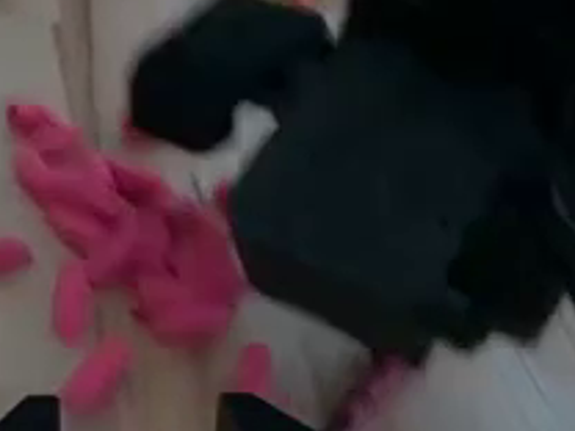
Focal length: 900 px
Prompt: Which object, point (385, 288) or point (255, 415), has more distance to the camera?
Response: point (385, 288)

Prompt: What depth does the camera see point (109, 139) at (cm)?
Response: 34.8

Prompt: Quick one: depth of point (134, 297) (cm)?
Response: 28.6

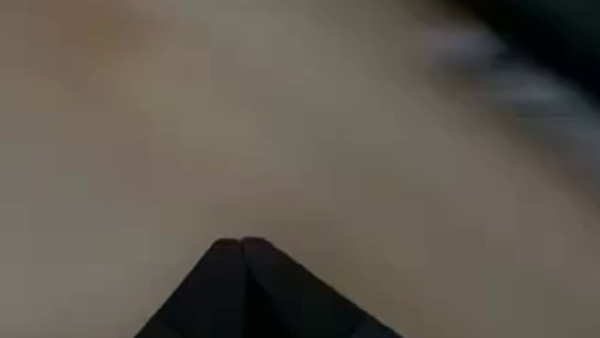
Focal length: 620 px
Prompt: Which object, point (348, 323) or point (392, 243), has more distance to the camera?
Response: point (392, 243)

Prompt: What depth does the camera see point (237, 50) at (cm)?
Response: 12.8

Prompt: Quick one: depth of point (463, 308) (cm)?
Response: 12.0

